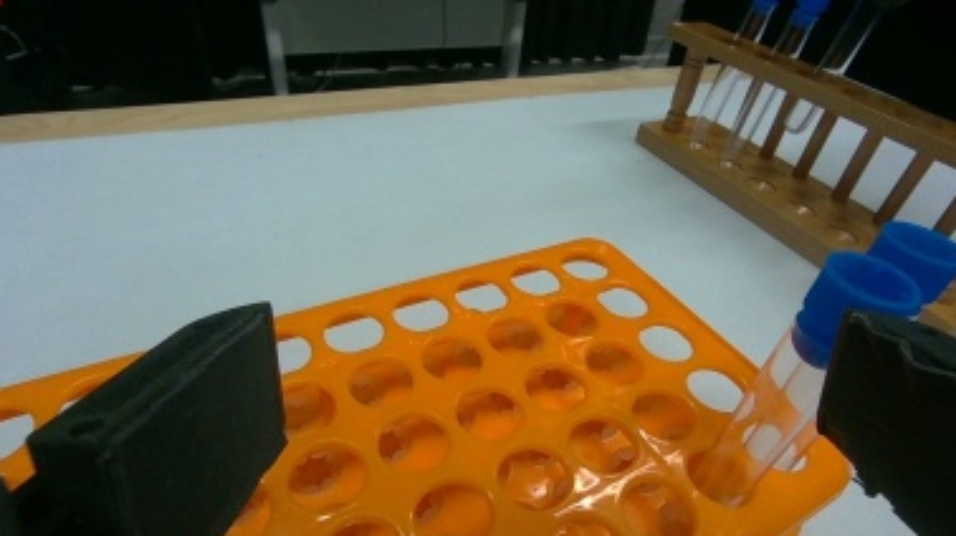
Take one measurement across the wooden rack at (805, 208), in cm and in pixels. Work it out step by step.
Actual span ≈ 9.2 cm
Opposite edges: (805, 256), (872, 92)
Apparent span = √((872 − 805)² + (256 − 92)²) = 177 px
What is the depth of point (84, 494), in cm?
5.4
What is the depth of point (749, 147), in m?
0.400
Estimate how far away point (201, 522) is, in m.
0.068
